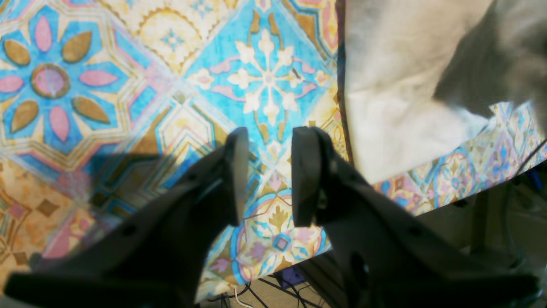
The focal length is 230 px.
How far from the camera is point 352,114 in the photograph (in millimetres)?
196

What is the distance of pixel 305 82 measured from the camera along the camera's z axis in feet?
0.607

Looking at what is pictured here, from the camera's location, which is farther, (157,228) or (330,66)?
(330,66)

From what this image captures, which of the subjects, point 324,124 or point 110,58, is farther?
point 324,124

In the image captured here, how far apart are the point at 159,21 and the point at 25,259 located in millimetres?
155

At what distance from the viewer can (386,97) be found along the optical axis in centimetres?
19.8

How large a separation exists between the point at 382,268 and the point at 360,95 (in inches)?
6.25

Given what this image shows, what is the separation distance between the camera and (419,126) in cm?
21.3

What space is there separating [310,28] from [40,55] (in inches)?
6.62

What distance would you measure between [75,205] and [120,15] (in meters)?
0.111

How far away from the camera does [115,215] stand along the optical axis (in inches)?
5.56

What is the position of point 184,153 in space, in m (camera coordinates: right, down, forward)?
(-0.062, -0.002, 0.154)

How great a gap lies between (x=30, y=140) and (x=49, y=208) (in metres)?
0.038

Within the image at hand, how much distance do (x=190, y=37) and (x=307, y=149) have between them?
11.2cm

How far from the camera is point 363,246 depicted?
0.237 ft

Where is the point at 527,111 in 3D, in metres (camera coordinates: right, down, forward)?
(0.405, -0.073, 0.370)

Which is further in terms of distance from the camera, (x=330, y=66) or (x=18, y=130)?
(x=330, y=66)

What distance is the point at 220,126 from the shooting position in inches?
6.32

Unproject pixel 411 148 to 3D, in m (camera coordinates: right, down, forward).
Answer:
(0.123, -0.008, 0.214)

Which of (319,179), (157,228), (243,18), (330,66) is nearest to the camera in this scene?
(157,228)

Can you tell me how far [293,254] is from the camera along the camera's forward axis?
0.651 feet

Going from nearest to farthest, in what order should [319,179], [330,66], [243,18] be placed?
[319,179]
[243,18]
[330,66]

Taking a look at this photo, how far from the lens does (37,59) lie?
0.118 m
